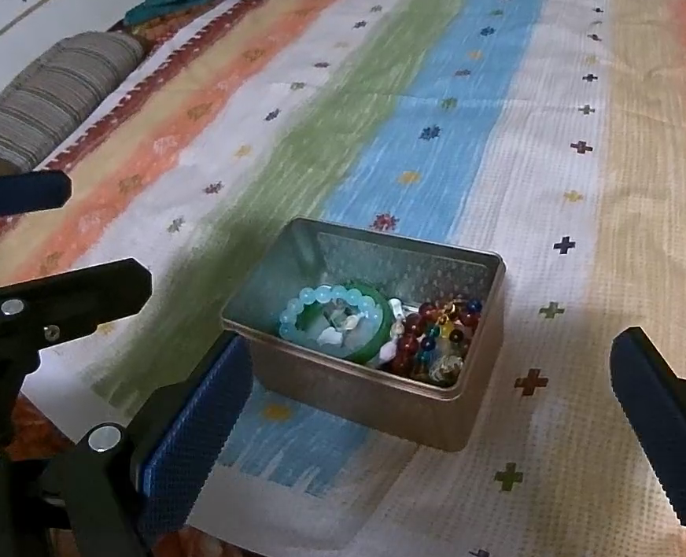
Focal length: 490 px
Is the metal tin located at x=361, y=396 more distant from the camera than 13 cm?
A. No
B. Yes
B.
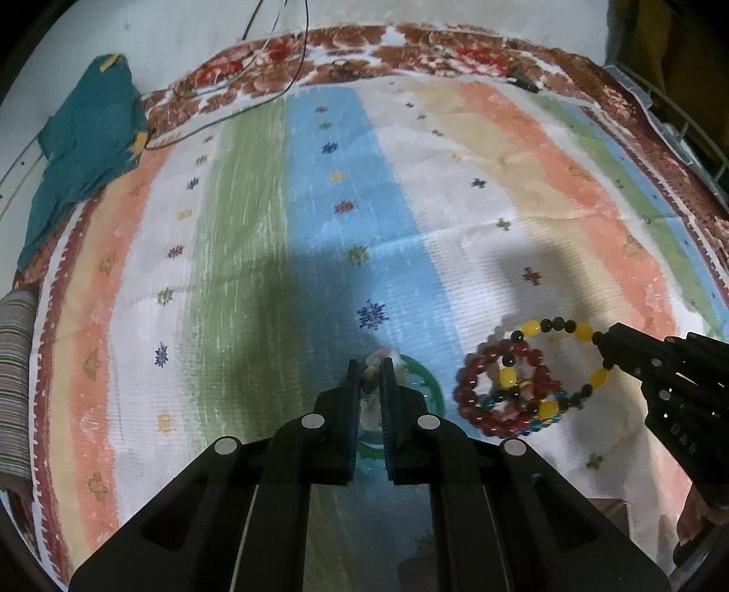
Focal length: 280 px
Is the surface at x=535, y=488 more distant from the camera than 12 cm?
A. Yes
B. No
B.
